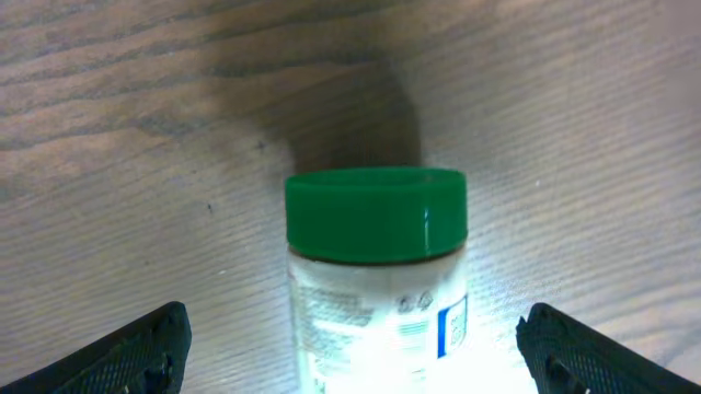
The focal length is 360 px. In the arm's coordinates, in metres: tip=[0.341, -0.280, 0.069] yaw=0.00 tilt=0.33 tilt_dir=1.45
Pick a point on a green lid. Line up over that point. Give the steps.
Green lid: at (380, 215)
Spot straight below the gripper: (349, 310)
Error right in the picture ≈ 0.009 m
Error up in the picture ≈ 0.028 m
Picture right, in the arm's axes = (cos(yaw), sin(yaw)) = (cos(0.00), sin(0.00)) = (1.000, 0.000)
Picture up, in the arm's axes = (-sin(yaw), cos(yaw)) = (0.000, 1.000)
Move = error right × picture right + error up × picture up = 0.009 × (1.000, 0.000) + 0.028 × (0.000, 1.000) = (0.009, 0.028) m
New position = tip + move = (0.341, -0.280) + (0.009, 0.028) = (0.350, -0.252) m
Distance to move = √(0.009² + 0.028²) = 0.029 m
Lined up before the move (within 0.02 m)? 0.029 ≥ 0.02, so no
